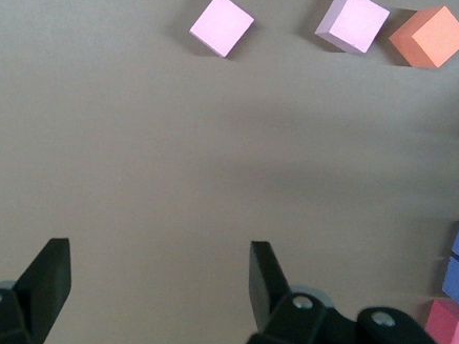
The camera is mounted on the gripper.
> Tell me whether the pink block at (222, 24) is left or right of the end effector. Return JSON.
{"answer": "right"}
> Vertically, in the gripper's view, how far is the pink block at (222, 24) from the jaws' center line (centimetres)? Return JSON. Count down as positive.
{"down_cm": -15.0}
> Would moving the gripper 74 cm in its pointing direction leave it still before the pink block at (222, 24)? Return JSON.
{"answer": false}
